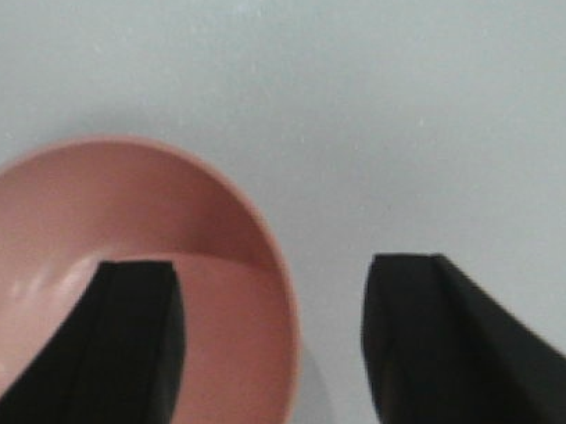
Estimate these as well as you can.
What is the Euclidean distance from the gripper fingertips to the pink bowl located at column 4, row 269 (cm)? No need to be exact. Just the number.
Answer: 16
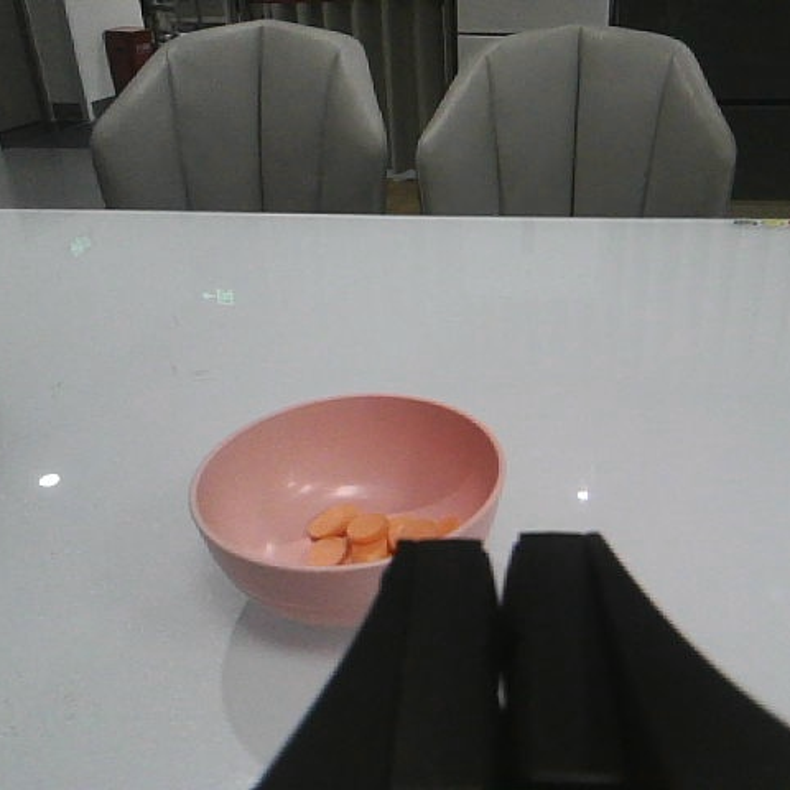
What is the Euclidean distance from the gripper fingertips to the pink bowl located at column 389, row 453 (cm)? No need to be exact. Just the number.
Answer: 31
